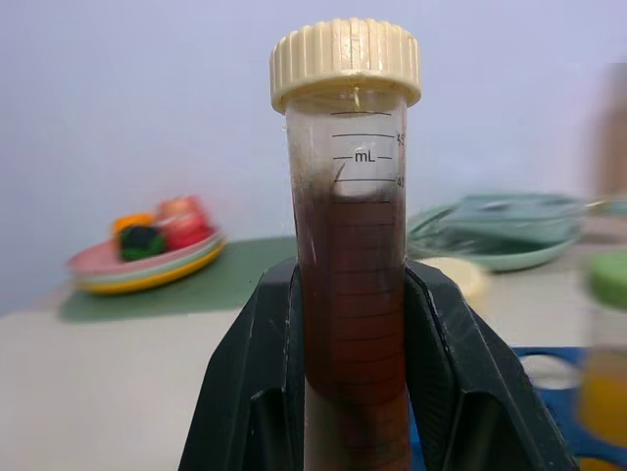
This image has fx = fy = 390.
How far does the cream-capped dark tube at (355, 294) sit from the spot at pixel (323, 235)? Approximately 0.5 inches
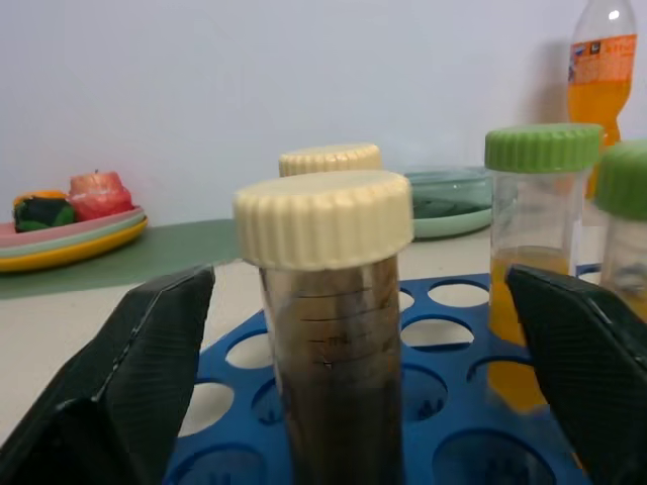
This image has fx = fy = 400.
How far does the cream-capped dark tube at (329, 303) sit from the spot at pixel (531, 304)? Approximately 1.9 inches
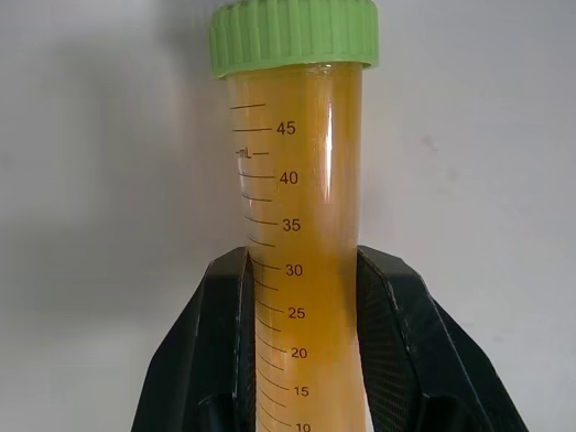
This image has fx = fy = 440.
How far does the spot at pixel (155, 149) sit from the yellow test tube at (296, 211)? Approximately 1.8 inches
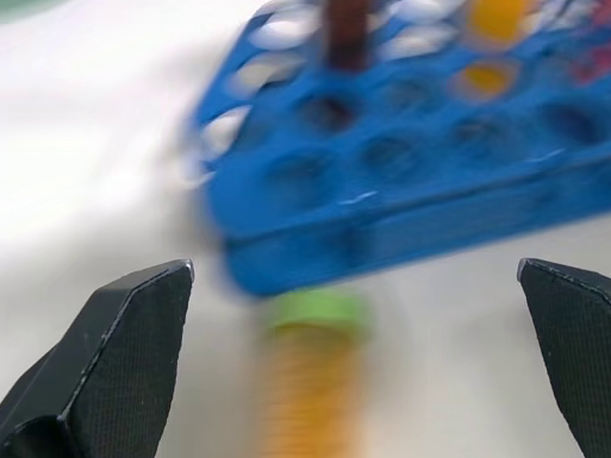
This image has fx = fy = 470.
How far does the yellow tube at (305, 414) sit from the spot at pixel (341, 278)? Approximately 2.6 inches
